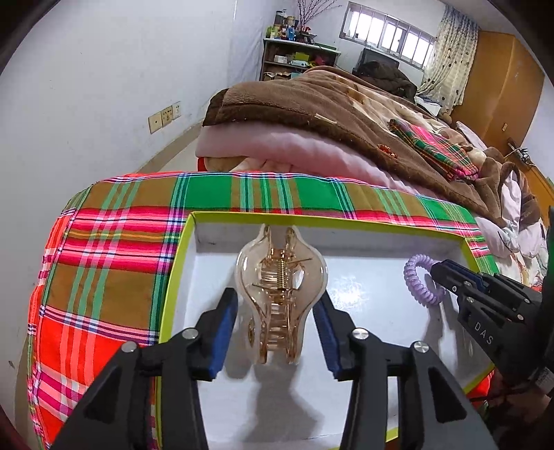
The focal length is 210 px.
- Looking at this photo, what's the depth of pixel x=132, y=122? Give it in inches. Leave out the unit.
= 26.3
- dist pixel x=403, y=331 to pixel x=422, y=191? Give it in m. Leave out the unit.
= 0.342
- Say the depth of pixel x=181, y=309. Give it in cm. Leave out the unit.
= 11.9
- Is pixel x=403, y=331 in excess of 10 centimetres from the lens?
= yes
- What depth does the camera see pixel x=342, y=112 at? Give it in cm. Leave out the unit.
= 38.5
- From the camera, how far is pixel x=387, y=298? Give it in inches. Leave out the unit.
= 6.0
